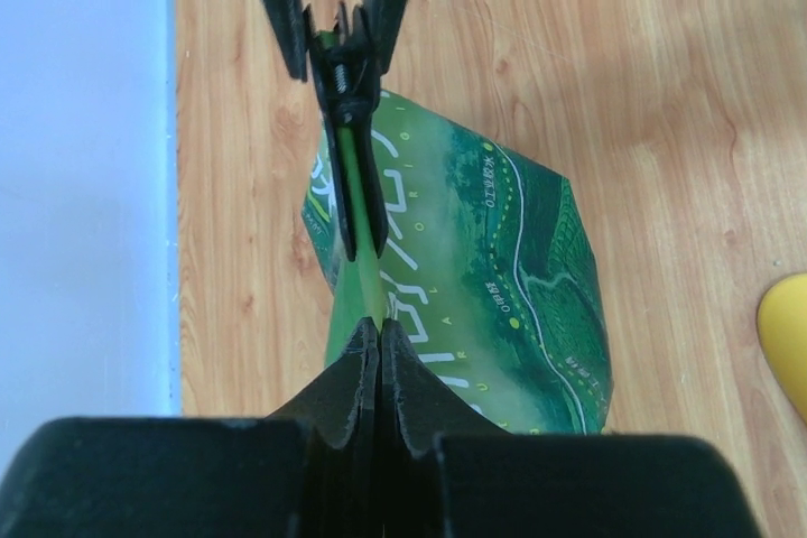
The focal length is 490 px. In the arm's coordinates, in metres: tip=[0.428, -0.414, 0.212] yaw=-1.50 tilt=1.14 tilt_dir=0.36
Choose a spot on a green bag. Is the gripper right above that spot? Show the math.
Green bag: at (489, 288)
Going straight down, the gripper lands at: (536, 345)
Gap right in the image: about 0.014 m (as if seen from straight overhead; perspective puts the point's pixel left of the landing spot)
Gap up in the image: about 0.020 m
Image right, in the arm's axes = (cos(yaw), sin(yaw)) = (cos(-1.50), sin(-1.50)) = (0.071, -0.997)
Image up, in the arm's axes = (-sin(yaw), cos(yaw)) = (0.997, 0.071)
Move = gap right * image right + gap up * image up = 0.014 * (0.071, -0.997) + 0.020 * (0.997, 0.071) = (0.021, -0.013) m
Target = tip + move = (0.428, -0.414) + (0.021, -0.013) = (0.449, -0.427) m
Distance to move = sqrt(0.021^2 + (-0.013)^2) = 0.025 m
Lined up (within 0.02 m)? 0.025 >= 0.02, so no
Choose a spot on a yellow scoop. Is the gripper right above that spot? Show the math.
Yellow scoop: at (806, 303)
Going straight down, the gripper lands at: (536, 345)
Gap right in the image: about 0.135 m
Gap up in the image: about 0.020 m
Image right, in the arm's axes = (cos(yaw), sin(yaw)) = (cos(-1.50), sin(-1.50)) = (0.071, -0.997)
Image up, in the arm's axes = (-sin(yaw), cos(yaw)) = (0.997, 0.071)
Move = gap right * image right + gap up * image up = 0.135 * (0.071, -0.997) + 0.020 * (0.997, 0.071) = (0.030, -0.133) m
Target = tip + move = (0.428, -0.414) + (0.030, -0.133) = (0.458, -0.547) m
Distance to move = sqrt(0.030^2 + (-0.133)^2) = 0.136 m
Lined up (within 0.02 m)? 0.136 >= 0.02, so no
